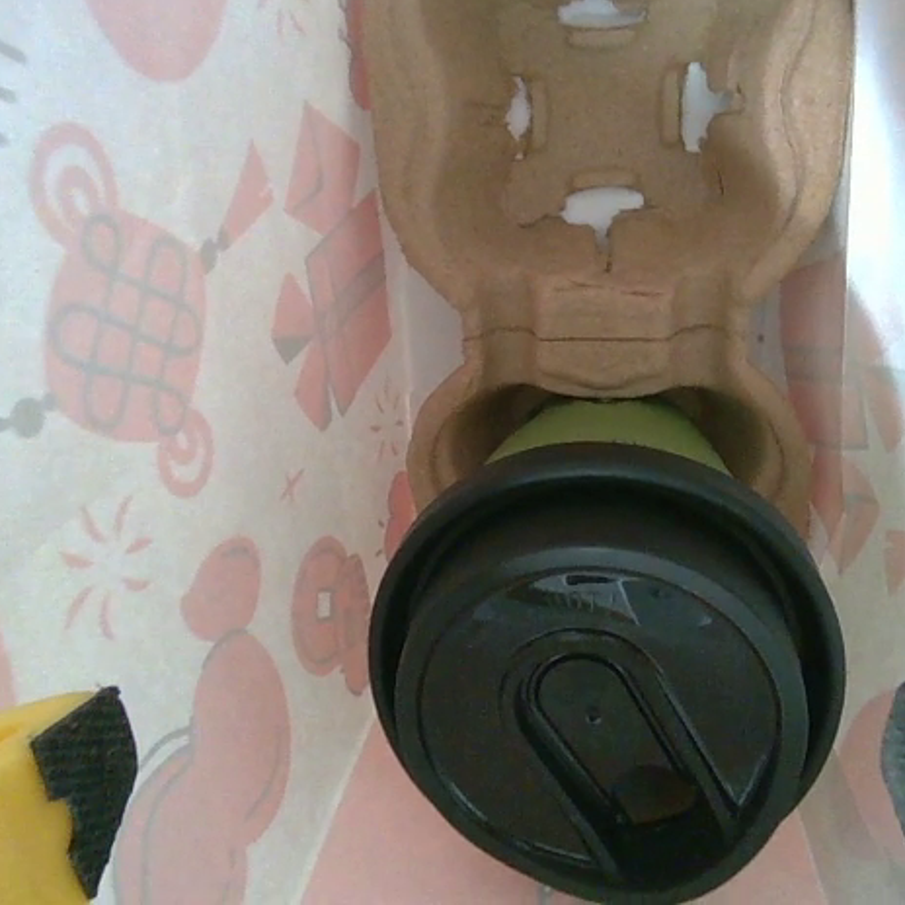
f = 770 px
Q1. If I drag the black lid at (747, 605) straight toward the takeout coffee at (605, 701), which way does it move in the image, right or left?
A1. left

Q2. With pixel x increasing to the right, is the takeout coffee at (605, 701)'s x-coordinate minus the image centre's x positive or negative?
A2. positive

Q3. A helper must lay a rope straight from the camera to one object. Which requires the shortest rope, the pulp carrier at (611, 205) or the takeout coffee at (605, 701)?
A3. the takeout coffee

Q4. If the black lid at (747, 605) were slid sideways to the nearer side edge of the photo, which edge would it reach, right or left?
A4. right

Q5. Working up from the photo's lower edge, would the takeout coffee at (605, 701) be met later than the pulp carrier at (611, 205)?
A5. no

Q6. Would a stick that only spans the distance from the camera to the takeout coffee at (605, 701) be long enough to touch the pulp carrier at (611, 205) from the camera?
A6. no

